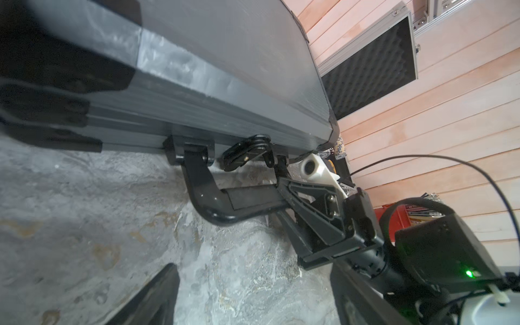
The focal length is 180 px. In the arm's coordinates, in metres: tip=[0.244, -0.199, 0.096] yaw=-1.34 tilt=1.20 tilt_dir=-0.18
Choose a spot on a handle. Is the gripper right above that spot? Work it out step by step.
Handle: at (213, 202)
Where the gripper would land: (180, 275)
Gap right in the image ≈ -0.012 m (as if seen from straight overhead; perspective puts the point's pixel right of the landing spot)
Gap up in the image ≈ 0.039 m
Image right, in the arm's axes = (cos(yaw), sin(yaw)) = (cos(-1.34), sin(-1.34)) = (0.229, -0.973)
Image up, in the arm's axes = (-sin(yaw), cos(yaw)) = (0.973, 0.229)
Move = gap right · image right + gap up · image up = -0.012 · (0.229, -0.973) + 0.039 · (0.973, 0.229) = (0.035, 0.021) m
Target = tip + move = (0.244, -0.199) + (0.035, 0.021) = (0.279, -0.178) m
Distance to move = √(0.035² + 0.021²) = 0.041 m
Lined up (within 0.02 m)? 0.041 ≥ 0.02, so no
